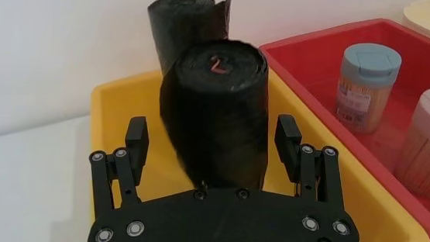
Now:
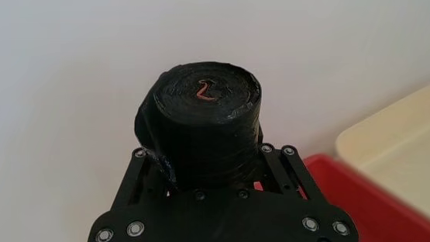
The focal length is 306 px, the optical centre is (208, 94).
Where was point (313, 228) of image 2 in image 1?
on the gripper
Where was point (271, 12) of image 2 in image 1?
out of view
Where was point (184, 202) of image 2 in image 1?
on the gripper
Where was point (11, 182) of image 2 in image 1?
out of view
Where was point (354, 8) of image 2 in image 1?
out of view
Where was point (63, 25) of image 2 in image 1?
out of view
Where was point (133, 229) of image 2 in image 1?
on the gripper
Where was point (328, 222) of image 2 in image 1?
on the gripper
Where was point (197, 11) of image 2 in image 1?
out of view
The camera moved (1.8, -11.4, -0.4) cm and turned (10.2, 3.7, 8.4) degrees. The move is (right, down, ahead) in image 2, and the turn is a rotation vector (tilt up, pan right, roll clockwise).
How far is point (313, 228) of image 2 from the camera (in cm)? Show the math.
Same point in image 1: it moves with the camera, so can't triangulate
Estimated depth ~ 10.4 cm
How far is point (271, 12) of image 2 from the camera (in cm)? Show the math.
Same point in image 1: out of view, so can't triangulate
Estimated depth ~ 38.0 cm
